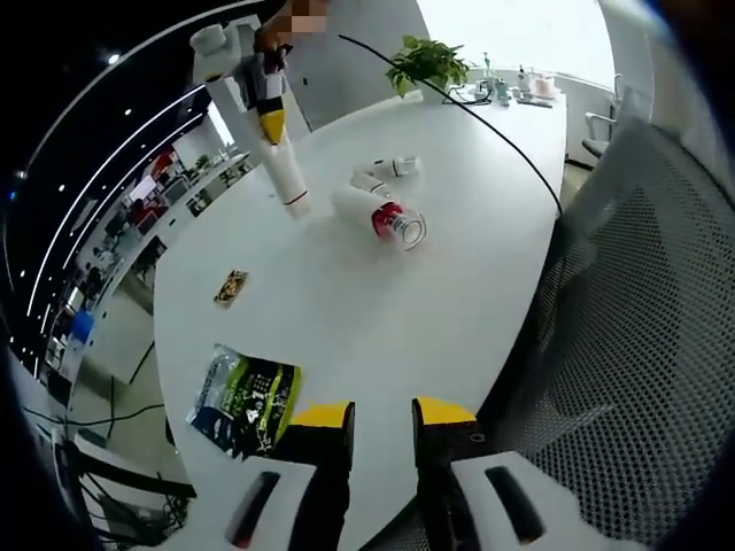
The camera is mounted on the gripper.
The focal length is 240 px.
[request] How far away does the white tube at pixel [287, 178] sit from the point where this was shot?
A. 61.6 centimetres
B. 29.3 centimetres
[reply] B
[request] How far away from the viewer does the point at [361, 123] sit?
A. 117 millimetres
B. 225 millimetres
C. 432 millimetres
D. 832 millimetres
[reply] D
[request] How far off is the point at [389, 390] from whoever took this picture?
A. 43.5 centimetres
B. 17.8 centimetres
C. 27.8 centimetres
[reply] B
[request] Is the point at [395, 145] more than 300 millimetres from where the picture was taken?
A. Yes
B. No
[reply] A
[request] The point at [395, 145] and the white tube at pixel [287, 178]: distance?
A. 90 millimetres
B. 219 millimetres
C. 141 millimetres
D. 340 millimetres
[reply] D
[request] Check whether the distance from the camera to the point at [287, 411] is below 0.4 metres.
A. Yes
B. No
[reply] A
